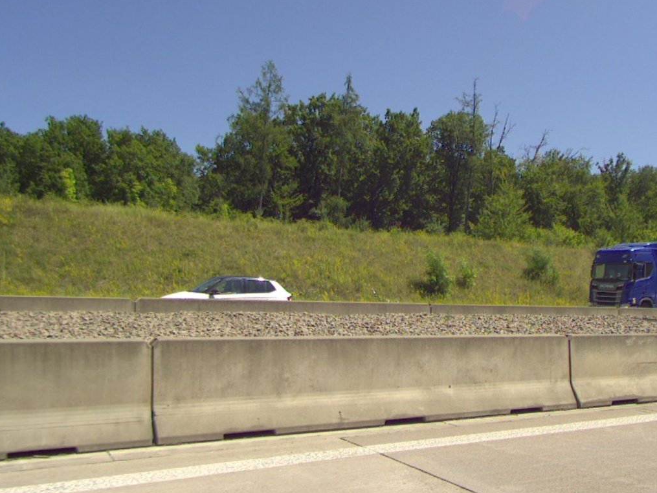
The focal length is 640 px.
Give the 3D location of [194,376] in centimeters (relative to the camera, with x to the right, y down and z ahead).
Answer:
(-140, 130, 663)

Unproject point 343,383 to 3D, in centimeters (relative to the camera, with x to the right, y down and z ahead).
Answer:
(18, 156, 744)

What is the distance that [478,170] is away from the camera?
71.7 meters

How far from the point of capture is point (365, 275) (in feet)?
123

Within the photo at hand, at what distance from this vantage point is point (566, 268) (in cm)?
4857

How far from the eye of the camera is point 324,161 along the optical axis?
73782 mm

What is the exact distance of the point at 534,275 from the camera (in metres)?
45.5

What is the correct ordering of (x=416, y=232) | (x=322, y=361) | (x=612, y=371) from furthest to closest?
1. (x=416, y=232)
2. (x=612, y=371)
3. (x=322, y=361)

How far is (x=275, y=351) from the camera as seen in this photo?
277 inches

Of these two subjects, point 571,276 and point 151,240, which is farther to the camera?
point 571,276

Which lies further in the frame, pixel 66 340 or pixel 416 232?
pixel 416 232

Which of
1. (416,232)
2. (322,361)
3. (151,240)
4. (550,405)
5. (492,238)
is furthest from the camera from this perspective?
(492,238)

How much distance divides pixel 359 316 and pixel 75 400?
16.7ft

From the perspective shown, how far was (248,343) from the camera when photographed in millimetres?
6943

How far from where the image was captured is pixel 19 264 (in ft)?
94.3

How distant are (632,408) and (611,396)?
119 centimetres

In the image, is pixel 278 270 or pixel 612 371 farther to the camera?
pixel 278 270

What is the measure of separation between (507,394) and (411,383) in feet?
4.96

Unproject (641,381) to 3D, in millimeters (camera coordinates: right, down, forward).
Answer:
(4911, 2035, 9785)

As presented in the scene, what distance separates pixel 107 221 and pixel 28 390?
97.9 feet

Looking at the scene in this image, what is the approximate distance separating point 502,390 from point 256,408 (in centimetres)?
354

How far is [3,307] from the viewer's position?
8638mm

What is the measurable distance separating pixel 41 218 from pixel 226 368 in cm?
2908
